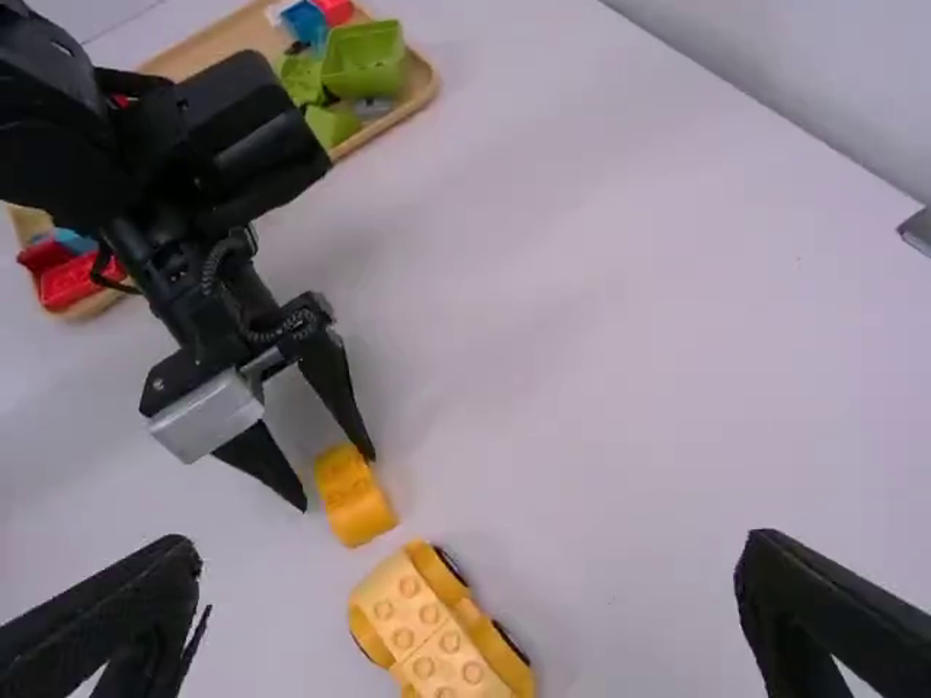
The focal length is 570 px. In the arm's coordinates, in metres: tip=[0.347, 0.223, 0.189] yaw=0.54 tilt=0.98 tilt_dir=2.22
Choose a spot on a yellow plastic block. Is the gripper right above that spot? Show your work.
Yellow plastic block: pixel (357, 508)
Spot straight below the gripper: (548, 640)
Offset right in the image ≈ -0.101 m
Offset up in the image ≈ 0.067 m
Image right, in the arm's axes = (cos(yaw), sin(yaw)) = (cos(0.54), sin(0.54)) = (0.858, 0.514)
Image up, in the arm's axes = (-sin(yaw), cos(yaw)) = (-0.514, 0.858)
Move = offset right × image right + offset up × image up = -0.101 × (0.858, 0.514) + 0.067 × (-0.514, 0.858) = (-0.121, 0.006) m
Goal = tip + move = (0.347, 0.223) + (-0.121, 0.006) = (0.226, 0.229) m
Distance to move = √((-0.121)² + 0.006²) = 0.121 m
Lined up (within 0.02 m)? 0.121 ≥ 0.02, so no
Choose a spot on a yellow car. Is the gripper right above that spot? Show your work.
Yellow car: pixel (418, 624)
Spot straight below the gripper: (548, 640)
Offset right in the image ≈ -0.058 m
Offset up in the image ≈ 0.006 m
Image right, in the arm's axes = (cos(yaw), sin(yaw)) = (cos(0.54), sin(0.54)) = (0.858, 0.514)
Image up, in the arm's axes = (-sin(yaw), cos(yaw)) = (-0.514, 0.858)
Move = offset right × image right + offset up × image up = -0.058 × (0.858, 0.514) + 0.006 × (-0.514, 0.858) = (-0.053, -0.025) m
Goal = tip + move = (0.347, 0.223) + (-0.053, -0.025) = (0.294, 0.198) m
Distance to move = √((-0.053)² + (-0.025)²) = 0.059 m
Lined up (within 0.02 m)? 0.059 ≥ 0.02, so no
